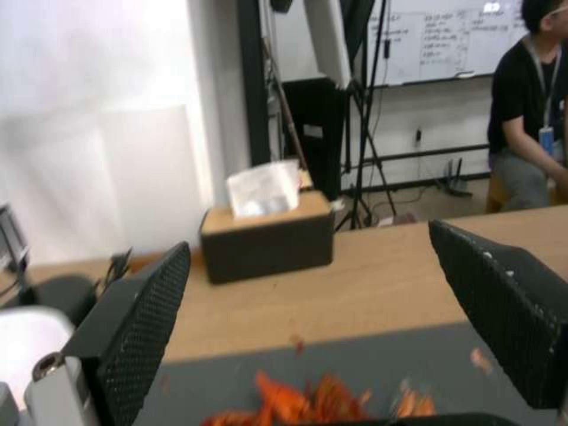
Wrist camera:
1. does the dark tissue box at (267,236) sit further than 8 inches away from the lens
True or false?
true
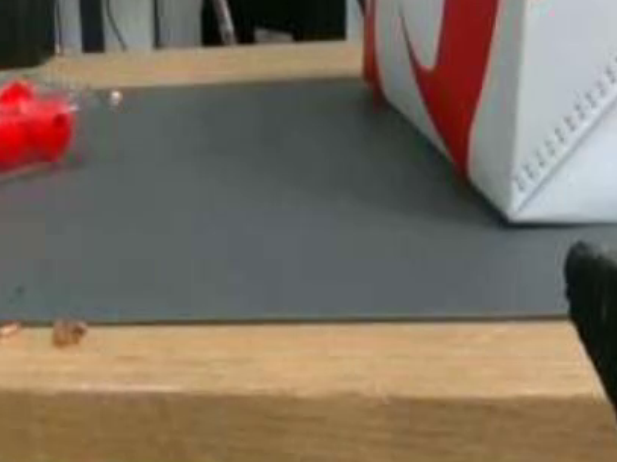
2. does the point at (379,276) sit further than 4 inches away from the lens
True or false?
true
